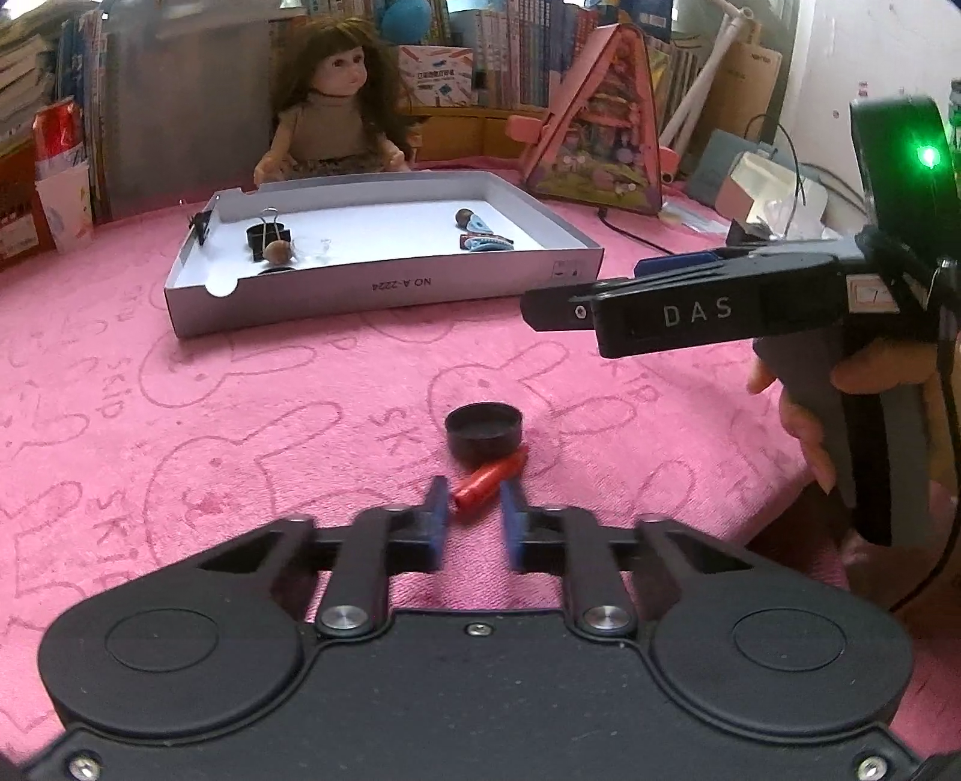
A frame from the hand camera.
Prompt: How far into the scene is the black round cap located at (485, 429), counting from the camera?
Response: About 7.5 in

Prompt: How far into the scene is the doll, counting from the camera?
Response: About 17.6 in

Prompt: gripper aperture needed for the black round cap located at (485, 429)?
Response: About 1.2 in

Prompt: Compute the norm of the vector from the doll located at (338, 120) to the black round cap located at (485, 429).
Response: About 17.7 in

